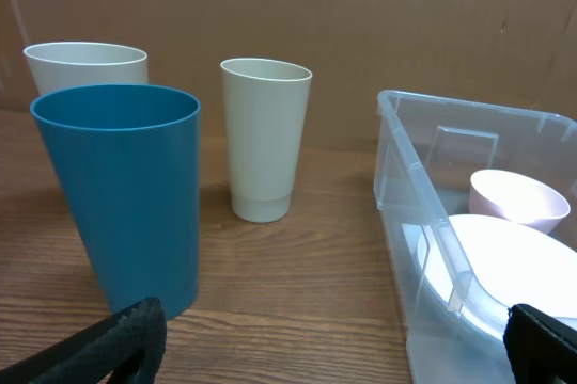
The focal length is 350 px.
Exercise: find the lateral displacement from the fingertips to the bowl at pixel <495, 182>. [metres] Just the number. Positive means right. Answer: +0.216
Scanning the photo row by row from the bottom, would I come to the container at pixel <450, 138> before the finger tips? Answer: no
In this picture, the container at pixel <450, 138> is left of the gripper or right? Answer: right
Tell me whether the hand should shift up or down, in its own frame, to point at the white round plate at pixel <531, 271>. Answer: down
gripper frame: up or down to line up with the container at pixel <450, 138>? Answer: down
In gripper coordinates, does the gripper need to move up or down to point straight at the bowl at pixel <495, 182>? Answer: down
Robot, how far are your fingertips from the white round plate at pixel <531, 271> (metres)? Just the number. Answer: 0.326
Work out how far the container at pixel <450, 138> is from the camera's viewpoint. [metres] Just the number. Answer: 0.492
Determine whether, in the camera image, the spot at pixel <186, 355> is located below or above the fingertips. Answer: below
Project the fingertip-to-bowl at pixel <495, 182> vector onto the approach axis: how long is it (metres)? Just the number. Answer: 0.367
